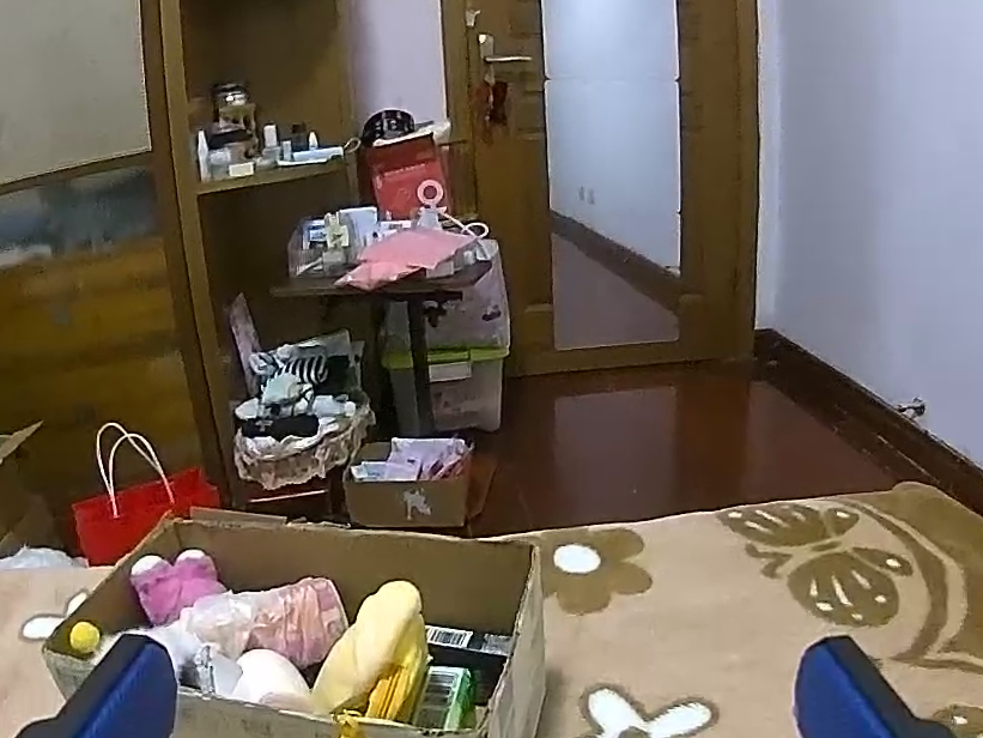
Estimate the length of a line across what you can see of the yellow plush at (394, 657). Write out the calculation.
Real size ~ 4.1 cm
Edge pixels: (339, 639), (426, 668)
Size in pixels = sqrt((426 - 339)**2 + (668 - 639)**2) = 92 px
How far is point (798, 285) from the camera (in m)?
2.01
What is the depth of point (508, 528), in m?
1.47
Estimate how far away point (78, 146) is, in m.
1.21
